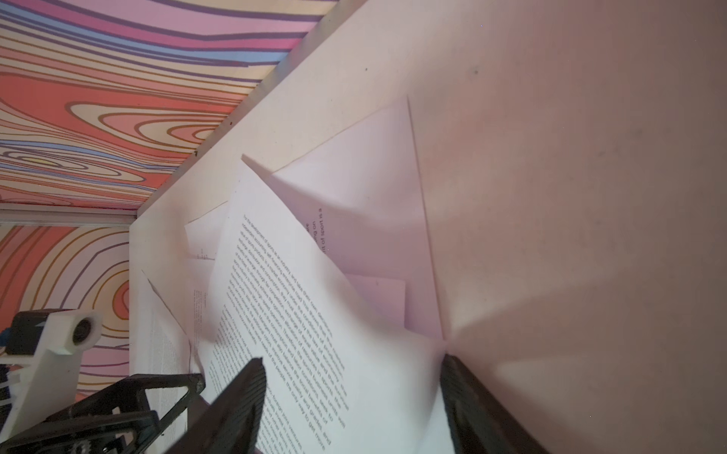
Q1. What's the z-distance of the point at (342, 108) from the camera, in m?
A1. 0.138m

Q2. Is the top sheet at (307, 314) at a shallower depth than the point at (377, 239)? Return a boolean.
A2. false

Q3. Taking depth into account, what's the distance between the top sheet at (307, 314) and the point at (342, 108), in m?
A3. 0.112m

Q4. Is the point at (245, 390) nearer than 0.1m to the camera or not? Return a boolean.
A4. true

Q5. i need the depth for the point at (538, 179)
Measure in m.
A5. 0.079m

Q6. how far apart the point at (69, 400) and the point at (382, 426)
Measure in m.
A6. 0.276m

